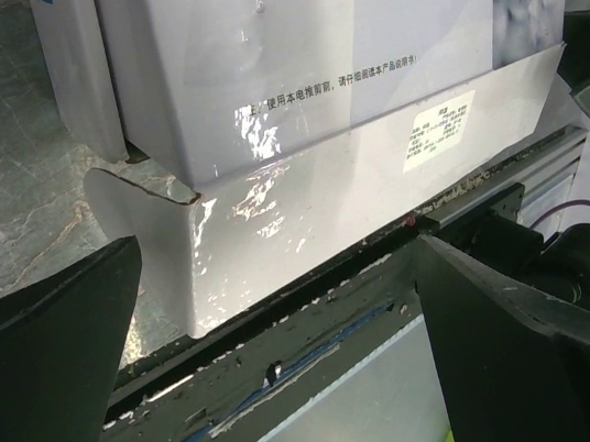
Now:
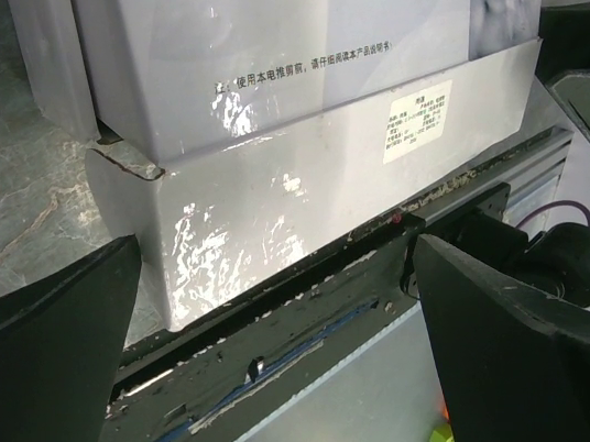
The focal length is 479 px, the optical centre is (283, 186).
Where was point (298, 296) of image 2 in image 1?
[315, 300]
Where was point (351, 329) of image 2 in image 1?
[367, 332]
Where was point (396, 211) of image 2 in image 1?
[411, 214]
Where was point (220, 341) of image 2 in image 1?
[239, 346]
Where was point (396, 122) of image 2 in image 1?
[419, 133]
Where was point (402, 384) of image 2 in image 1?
[417, 385]
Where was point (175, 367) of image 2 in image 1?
[195, 373]
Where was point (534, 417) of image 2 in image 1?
on the gripper
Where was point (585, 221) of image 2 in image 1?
out of view
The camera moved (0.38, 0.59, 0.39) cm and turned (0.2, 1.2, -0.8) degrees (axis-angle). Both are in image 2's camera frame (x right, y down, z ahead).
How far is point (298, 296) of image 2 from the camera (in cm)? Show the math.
In image 1: (315, 300)
Lens distortion: small
Without the rotation = (315, 300) rotated by (-0.2, -1.2, 0.8) degrees = (303, 302)
Shift in y = 302 - 296 = 6 px, too small to triangulate
Estimated depth ≈ 37.9 cm
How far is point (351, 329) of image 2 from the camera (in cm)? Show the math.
In image 1: (367, 332)
Lens distortion: small
Without the rotation = (367, 332) rotated by (-0.2, -1.2, 0.8) degrees = (355, 334)
Shift in y = 334 - 329 = 5 px, too small to triangulate
Estimated depth ≈ 45.4 cm
